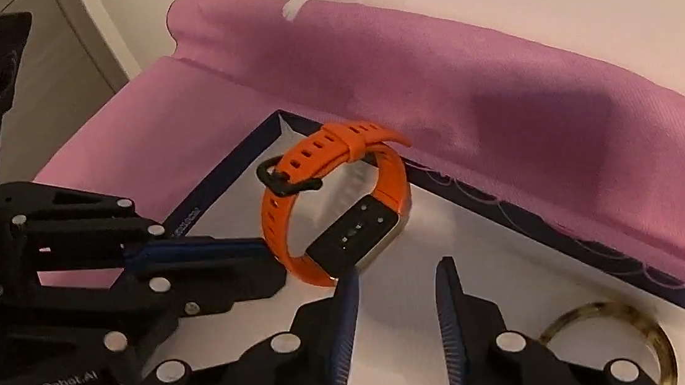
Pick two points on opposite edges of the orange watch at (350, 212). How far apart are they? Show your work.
True size ≈ 5.3 cm
Edge pixels: (305, 138), (375, 253)
Apparent size = √((375 - 305)² + (253 - 138)²) = 135 px
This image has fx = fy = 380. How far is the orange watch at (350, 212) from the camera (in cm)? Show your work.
Depth = focal length × true size / apparent size = 380 × 5.3 / 135 = 14.9 cm
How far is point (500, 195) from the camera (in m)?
0.138
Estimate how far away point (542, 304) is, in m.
0.134
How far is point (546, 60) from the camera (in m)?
0.168
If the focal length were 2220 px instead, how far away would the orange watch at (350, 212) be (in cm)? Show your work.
Depth = focal length × true size / apparent size = 2220 × 5.3 / 135 = 87.2 cm
